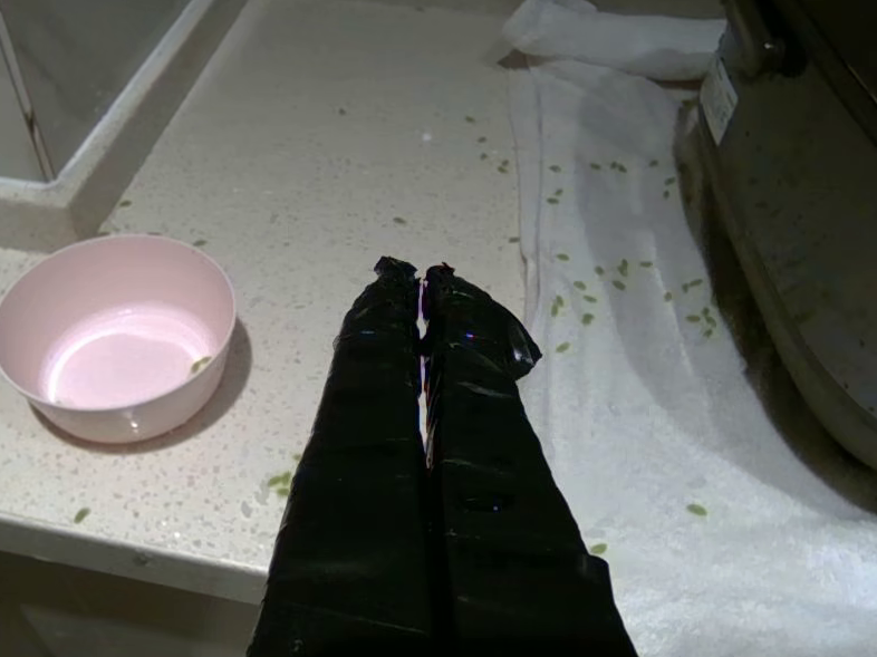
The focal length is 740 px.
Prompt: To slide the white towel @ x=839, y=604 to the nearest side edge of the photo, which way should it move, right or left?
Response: Right

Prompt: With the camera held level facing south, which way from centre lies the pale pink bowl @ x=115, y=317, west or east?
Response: East

